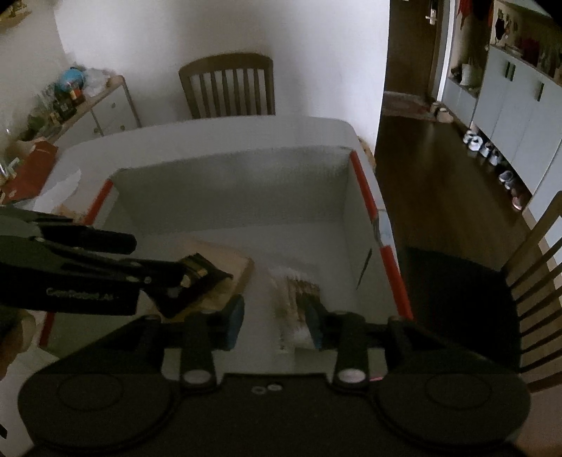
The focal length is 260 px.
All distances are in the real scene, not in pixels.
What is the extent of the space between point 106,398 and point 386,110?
261.9cm

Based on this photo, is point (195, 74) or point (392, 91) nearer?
point (195, 74)

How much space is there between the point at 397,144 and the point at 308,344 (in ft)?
6.47

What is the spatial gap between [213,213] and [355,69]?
1.09 metres

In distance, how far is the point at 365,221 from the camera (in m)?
0.21

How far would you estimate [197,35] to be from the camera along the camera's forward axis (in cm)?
87.2

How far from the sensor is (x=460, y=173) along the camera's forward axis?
1.53 meters

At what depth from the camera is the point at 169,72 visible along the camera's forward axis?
101.7 centimetres

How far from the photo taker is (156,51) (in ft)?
3.00

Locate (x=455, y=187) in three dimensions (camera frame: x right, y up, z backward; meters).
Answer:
(1.222, 0.358, -1.448)

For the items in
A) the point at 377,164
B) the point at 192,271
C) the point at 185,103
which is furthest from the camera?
the point at 377,164

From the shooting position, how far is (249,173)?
268 mm

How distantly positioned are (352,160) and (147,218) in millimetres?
252

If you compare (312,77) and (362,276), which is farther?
(312,77)

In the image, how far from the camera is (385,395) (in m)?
0.05

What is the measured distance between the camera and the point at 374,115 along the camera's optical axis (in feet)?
3.77

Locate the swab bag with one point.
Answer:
(299,302)

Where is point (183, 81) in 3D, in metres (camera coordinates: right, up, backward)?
(-0.432, 0.747, -1.013)
